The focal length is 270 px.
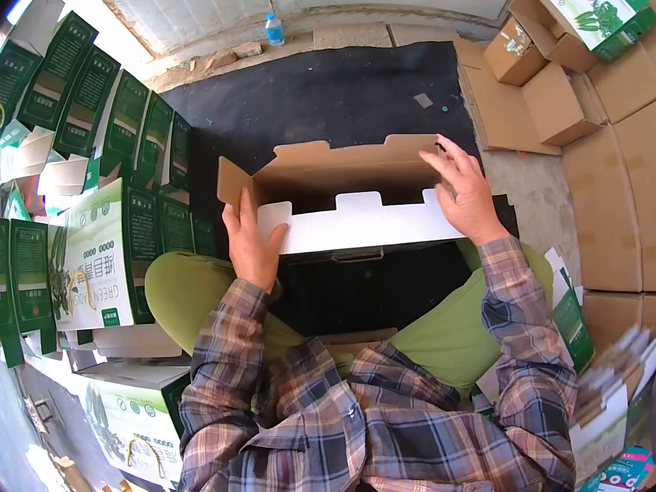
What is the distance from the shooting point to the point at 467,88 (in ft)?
2.413

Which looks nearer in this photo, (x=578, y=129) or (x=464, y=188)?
(x=464, y=188)

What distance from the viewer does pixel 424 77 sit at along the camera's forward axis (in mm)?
782

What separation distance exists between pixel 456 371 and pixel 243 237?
387 mm

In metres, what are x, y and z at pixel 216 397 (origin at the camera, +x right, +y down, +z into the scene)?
(-0.149, 0.194, 0.290)

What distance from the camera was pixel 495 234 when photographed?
0.989ft

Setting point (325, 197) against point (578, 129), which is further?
point (578, 129)

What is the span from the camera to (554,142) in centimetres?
68.9

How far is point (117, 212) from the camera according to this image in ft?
1.244

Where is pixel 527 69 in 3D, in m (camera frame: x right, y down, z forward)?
(0.700, -0.647, 0.610)

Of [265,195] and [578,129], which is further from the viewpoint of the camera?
[578,129]

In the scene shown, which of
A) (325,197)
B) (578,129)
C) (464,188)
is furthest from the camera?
(578,129)

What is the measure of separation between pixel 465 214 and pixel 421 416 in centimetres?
24.9

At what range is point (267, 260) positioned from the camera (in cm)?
36.9

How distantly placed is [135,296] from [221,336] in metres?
0.206

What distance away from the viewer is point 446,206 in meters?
0.340

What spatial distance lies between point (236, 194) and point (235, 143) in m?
0.569

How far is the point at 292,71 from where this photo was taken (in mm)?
807

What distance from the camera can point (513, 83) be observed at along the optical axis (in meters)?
0.699

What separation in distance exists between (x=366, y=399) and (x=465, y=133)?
0.886 metres

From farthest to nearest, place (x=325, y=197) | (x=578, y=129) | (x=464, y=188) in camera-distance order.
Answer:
(x=578, y=129), (x=325, y=197), (x=464, y=188)

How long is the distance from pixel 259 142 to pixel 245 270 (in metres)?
0.614

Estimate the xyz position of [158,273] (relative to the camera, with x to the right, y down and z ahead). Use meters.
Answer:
(-0.268, 0.041, 0.361)
